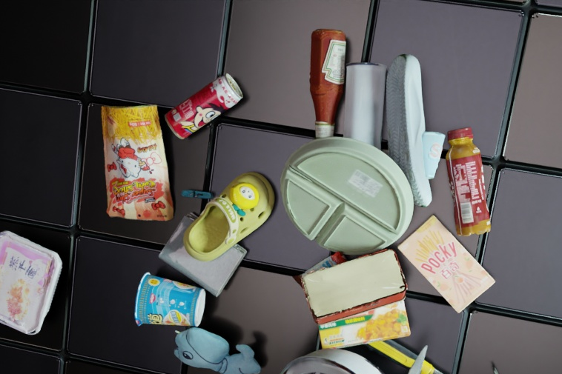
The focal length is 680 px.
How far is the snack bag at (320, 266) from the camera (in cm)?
120.7
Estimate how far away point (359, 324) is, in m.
1.172
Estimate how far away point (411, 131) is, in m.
1.074
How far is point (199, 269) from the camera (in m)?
1.220
